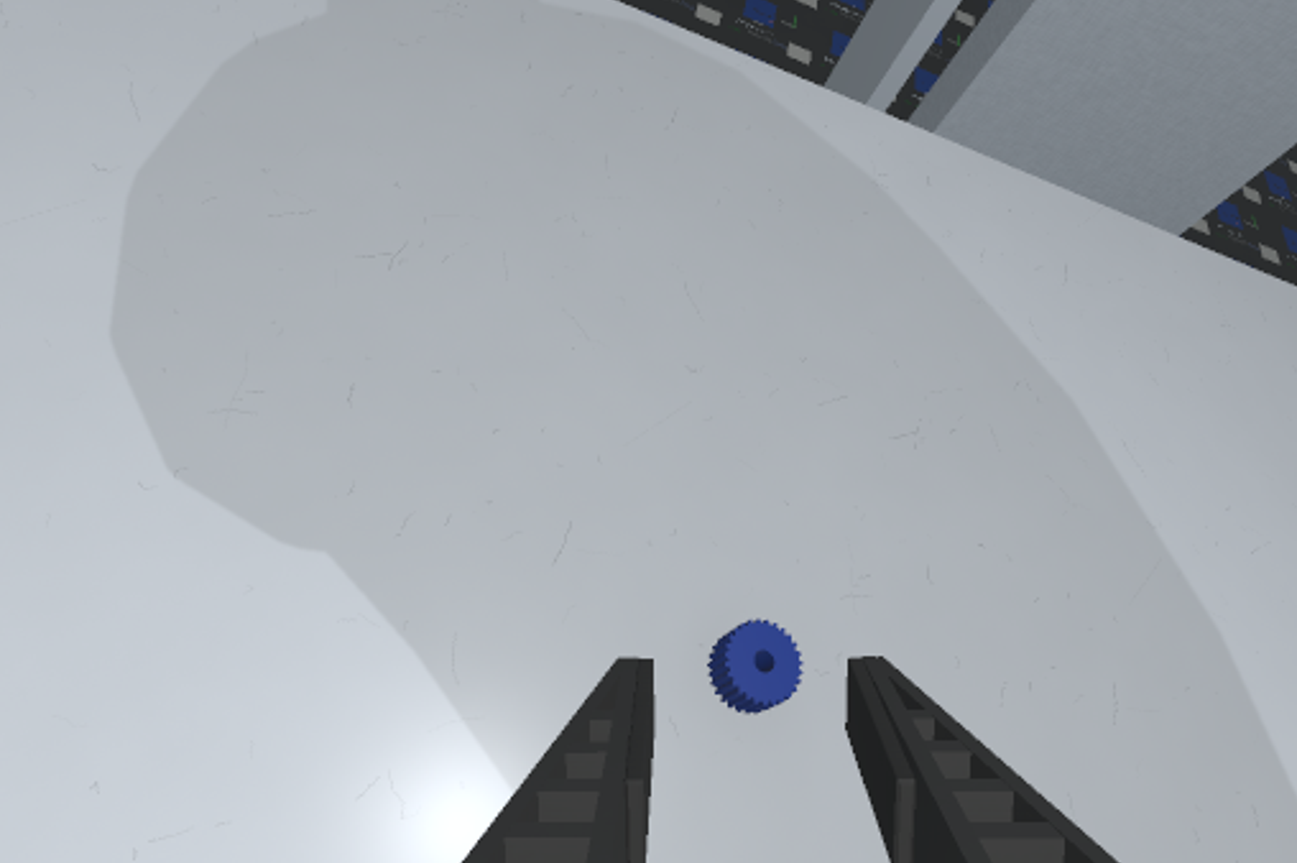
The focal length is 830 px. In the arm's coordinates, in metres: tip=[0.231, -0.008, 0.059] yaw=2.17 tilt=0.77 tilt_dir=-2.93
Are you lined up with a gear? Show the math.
Gear: at (741, 675)
Spot straight below the gripper: (574, 778)
Gap right in the picture ≈ 0.049 m
Gap up in the picture ≈ 0.029 m
Picture right, in the arm's axes = (cos(yaw), sin(yaw)) = (cos(2.17), sin(2.17)) = (-0.564, 0.826)
Picture up, in the arm's axes = (-sin(yaw), cos(yaw)) = (-0.826, -0.564)
Move = gap right · picture right + gap up · picture up = 0.049 · (-0.564, 0.826) + 0.029 · (-0.826, -0.564) = (-0.052, 0.024) m
Goal = tip + move = (0.231, -0.008) + (-0.052, 0.024) = (0.179, 0.016) m
Length of the move = √((-0.052)² + 0.024²) = 0.057 m
Lined up (within 0.02 m)? 0.057 ≥ 0.02, so no
